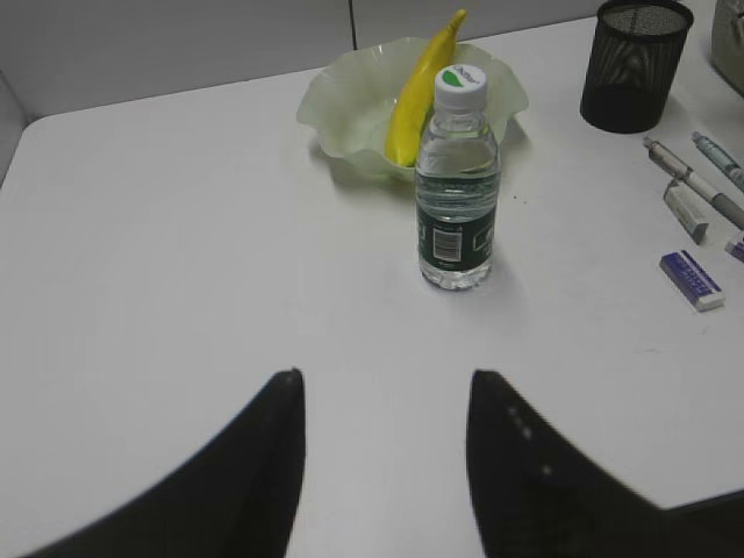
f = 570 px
<question>which one is more distant the eraser at (693,281) or the plate at (338,105)</question>
<answer>the plate</answer>
<question>So how long's the eraser at (693,281)?</question>
<answer>2.0 in</answer>
<question>How wide is the eraser at (693,281) where the fingers would close on it?</question>
<answer>0.9 in</answer>
<question>Any idea how far the plate at (338,105) is from the banana at (421,84)?</question>
<answer>3.5 in</answer>
<question>Estimate depth: the banana at (421,84).</question>
<answer>22.4 in</answer>
<question>What depth would a depth sensor at the camera report for the pen holder at (632,65)?</question>
<answer>20.6 in</answer>
